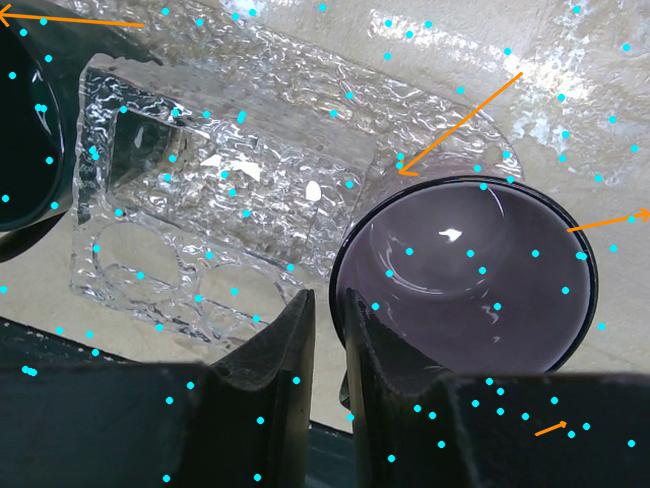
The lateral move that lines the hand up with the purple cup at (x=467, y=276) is 65 mm to the right.
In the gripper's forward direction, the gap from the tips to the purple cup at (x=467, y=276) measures 30 mm.
